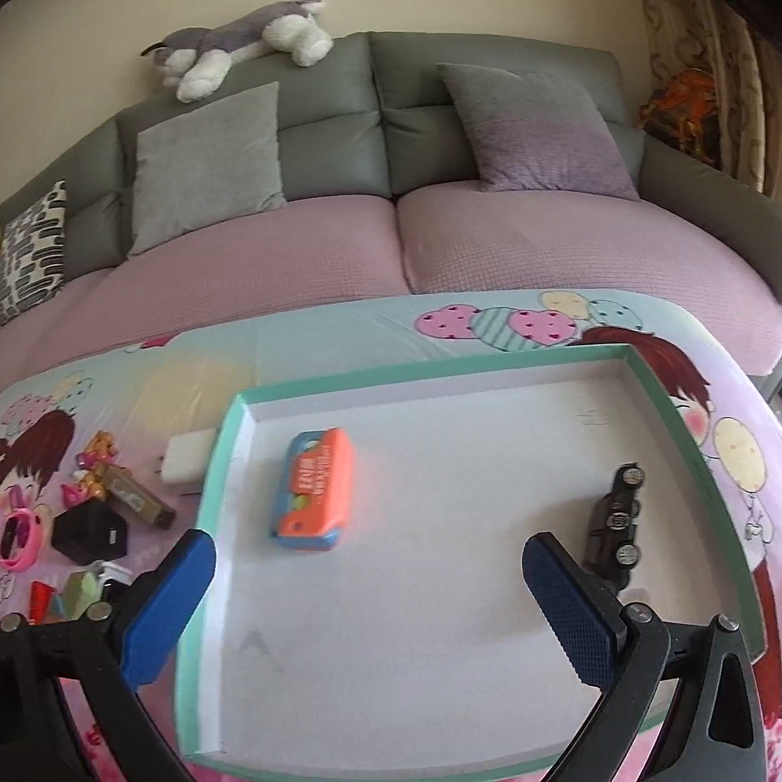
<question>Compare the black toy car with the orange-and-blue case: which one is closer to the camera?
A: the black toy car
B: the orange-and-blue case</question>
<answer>A: the black toy car</answer>
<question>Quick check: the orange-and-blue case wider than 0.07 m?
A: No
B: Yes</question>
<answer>A: No</answer>
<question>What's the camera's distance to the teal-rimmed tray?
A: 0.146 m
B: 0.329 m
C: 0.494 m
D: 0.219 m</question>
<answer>D: 0.219 m</answer>
